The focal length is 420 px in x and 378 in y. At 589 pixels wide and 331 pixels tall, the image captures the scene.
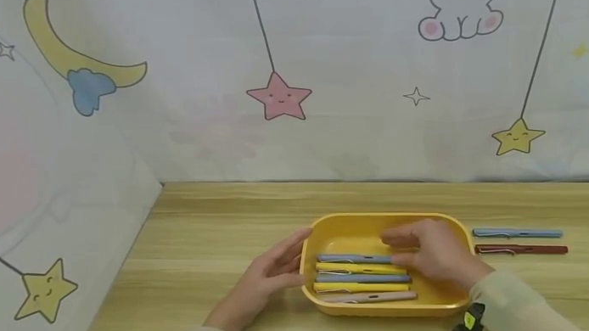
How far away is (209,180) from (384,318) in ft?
1.423

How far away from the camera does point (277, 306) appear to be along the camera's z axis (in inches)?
24.67

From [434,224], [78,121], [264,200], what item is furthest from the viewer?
[264,200]

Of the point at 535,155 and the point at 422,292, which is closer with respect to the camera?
the point at 422,292

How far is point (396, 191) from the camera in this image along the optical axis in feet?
2.464

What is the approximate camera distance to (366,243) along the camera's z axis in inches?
25.47

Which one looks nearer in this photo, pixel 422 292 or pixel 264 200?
pixel 422 292

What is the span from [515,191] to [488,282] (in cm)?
30.7

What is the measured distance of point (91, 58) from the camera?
2.159 ft

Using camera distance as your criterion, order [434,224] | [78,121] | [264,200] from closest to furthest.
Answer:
1. [434,224]
2. [78,121]
3. [264,200]

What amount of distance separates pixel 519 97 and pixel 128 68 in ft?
1.987

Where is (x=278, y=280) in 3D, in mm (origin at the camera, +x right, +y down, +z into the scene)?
(-18, 167, 557)

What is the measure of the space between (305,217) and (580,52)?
51.5 cm

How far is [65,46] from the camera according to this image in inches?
24.93

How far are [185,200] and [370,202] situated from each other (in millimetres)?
343

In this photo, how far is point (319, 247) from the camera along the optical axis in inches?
25.97

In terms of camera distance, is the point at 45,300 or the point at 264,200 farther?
the point at 264,200

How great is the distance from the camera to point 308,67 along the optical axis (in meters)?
0.624

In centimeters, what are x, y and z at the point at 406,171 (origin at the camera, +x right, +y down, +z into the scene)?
(20.8, 1.3, 75.1)

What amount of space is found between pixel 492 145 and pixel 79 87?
0.658 meters

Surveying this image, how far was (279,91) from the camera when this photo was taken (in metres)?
0.667

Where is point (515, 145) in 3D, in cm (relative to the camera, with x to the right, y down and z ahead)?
(38.5, -3.9, 68.0)

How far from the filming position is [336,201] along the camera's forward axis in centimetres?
74.6
